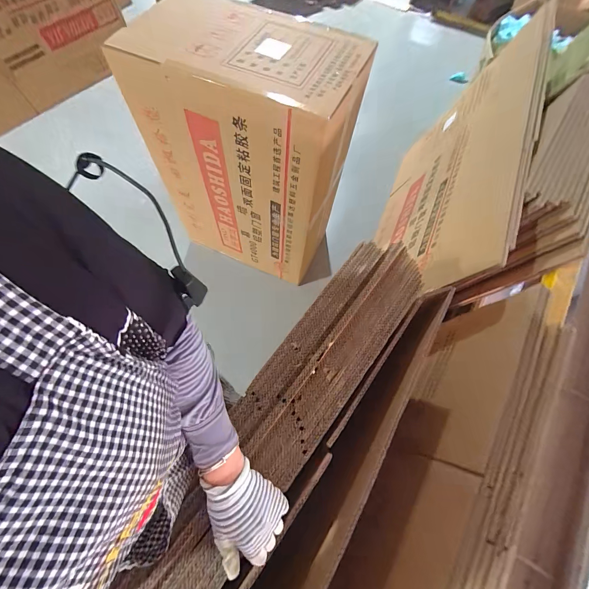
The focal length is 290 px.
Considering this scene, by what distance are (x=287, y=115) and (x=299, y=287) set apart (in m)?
0.997

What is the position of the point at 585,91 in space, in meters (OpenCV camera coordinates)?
(0.943, -0.666, 0.952)

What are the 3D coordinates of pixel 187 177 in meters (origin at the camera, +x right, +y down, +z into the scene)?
(-0.455, -0.496, 1.161)

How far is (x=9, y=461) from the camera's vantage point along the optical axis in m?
0.148

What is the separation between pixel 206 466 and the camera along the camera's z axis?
15.63 inches

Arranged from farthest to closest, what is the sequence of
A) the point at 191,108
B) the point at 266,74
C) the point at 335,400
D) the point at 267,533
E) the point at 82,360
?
the point at 191,108, the point at 266,74, the point at 335,400, the point at 267,533, the point at 82,360

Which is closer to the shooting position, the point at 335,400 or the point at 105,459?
the point at 105,459

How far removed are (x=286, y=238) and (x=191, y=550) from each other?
1.039 m

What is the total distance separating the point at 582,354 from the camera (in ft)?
5.391

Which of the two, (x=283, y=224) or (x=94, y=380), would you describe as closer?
(x=94, y=380)

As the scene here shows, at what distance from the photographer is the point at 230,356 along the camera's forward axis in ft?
5.203

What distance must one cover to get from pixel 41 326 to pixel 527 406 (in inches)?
28.03

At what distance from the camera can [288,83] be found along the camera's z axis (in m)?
0.771

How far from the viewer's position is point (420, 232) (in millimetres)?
1239

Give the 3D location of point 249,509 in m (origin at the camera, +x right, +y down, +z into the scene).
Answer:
(-0.064, 0.297, 0.413)

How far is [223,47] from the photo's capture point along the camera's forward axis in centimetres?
82.4

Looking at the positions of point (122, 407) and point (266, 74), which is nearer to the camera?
point (122, 407)

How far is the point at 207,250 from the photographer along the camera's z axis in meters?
1.630

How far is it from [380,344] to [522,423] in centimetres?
27.0

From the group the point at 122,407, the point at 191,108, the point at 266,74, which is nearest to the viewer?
the point at 122,407

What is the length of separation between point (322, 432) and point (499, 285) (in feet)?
2.517

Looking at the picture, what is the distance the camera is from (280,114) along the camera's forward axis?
750 mm

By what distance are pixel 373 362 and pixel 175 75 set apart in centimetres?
93.2
